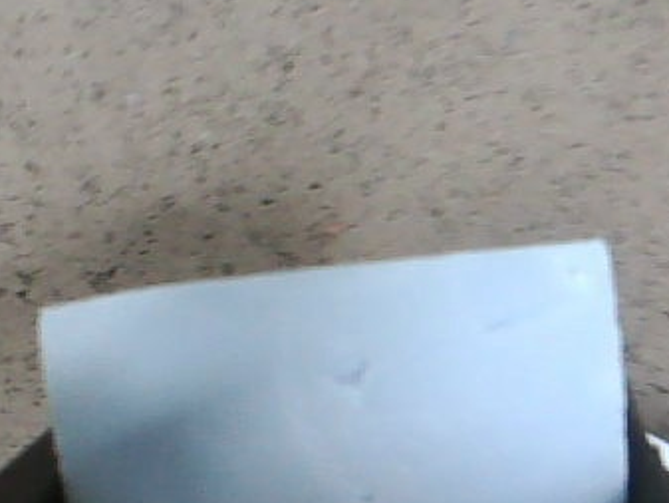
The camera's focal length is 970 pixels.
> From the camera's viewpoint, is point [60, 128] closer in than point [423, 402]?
no
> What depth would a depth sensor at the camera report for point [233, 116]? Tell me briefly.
That's 27.0 centimetres.
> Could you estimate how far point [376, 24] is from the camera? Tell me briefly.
Roughly 27.7 centimetres from the viewpoint.
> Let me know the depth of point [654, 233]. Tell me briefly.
Somewhere near 27.8 centimetres.
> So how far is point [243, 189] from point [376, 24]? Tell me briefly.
They're about 6.1 centimetres apart.
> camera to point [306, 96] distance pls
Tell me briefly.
About 27.3 centimetres from the camera.
